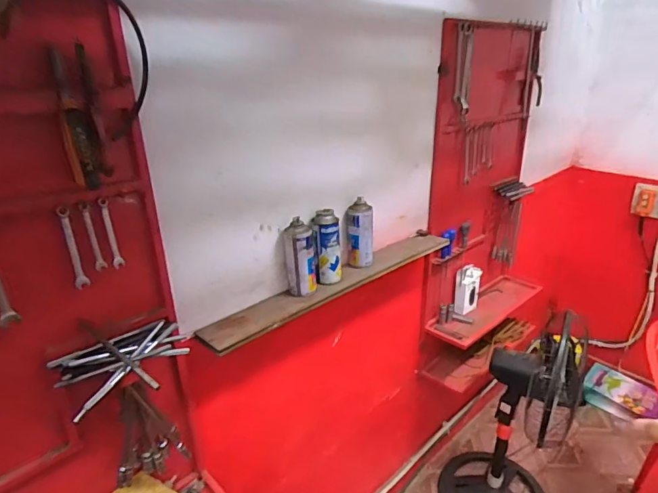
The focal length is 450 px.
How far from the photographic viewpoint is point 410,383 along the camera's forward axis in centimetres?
158.7

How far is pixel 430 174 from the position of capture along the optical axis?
4.398 feet

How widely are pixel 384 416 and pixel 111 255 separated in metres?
1.112

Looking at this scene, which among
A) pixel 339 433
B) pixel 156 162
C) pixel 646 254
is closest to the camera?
pixel 156 162

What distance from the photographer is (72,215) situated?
2.177 feet

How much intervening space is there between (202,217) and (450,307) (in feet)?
3.295

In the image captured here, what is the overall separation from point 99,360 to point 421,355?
3.848 ft

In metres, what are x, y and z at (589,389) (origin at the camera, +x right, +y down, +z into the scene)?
(1.181, 0.649, 2.032)

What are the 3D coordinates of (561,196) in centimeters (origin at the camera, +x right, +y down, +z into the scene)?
(110.0, -23.9, 212.4)

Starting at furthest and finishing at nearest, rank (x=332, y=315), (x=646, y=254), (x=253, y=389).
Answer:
1. (x=646, y=254)
2. (x=332, y=315)
3. (x=253, y=389)

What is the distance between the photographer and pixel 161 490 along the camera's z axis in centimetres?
87.9

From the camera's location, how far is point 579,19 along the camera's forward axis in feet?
5.823

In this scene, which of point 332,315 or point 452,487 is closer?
point 332,315

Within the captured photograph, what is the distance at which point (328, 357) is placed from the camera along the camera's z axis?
48.49 inches

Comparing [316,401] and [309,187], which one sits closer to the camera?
[309,187]

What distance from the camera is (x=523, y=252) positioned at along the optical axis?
7.533ft

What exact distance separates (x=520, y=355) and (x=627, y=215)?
1.045 metres

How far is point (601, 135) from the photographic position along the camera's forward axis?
194.5 cm

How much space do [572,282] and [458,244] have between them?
3.432 ft

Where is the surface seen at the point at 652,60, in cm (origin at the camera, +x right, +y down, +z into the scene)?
(123.8, -71.2, 172.0)

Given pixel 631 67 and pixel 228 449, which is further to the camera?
pixel 631 67

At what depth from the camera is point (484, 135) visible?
1.441 metres

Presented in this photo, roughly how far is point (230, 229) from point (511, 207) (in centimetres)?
111.5
